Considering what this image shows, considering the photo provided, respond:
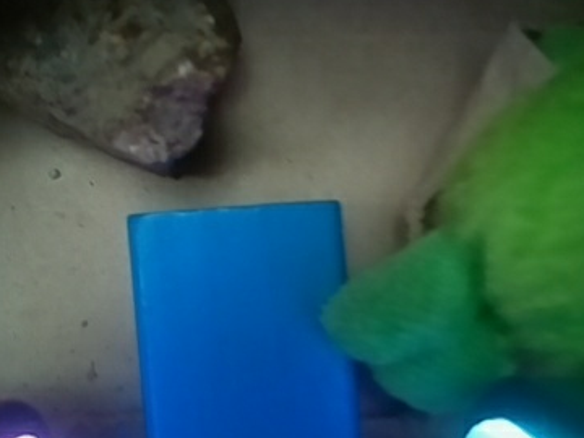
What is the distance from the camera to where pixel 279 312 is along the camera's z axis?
0.248ft

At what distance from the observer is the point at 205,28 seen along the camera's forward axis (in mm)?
60

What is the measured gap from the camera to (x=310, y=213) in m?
0.077

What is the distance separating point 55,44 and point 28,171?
3.2 cm

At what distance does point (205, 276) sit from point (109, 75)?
0.029 m

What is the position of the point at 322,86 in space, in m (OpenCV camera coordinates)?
(0.005, -0.022, 0.091)

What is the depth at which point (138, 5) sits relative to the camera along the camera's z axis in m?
0.061

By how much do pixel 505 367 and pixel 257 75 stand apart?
0.058 m

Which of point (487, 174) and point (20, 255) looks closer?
point (487, 174)

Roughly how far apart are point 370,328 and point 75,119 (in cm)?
4.5

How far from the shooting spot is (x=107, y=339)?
8.6 cm

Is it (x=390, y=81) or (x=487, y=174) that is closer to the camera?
(x=487, y=174)

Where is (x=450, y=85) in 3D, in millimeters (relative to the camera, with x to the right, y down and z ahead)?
(26, -22, 92)

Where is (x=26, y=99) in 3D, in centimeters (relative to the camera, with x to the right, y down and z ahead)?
(-3.4, -1.5, 6.6)

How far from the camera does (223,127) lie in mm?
90

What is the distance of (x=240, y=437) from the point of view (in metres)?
0.072

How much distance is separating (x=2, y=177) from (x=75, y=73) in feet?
0.113

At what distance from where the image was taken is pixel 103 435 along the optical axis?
8.4cm

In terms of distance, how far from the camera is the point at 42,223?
8.6 cm

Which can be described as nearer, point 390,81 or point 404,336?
point 404,336
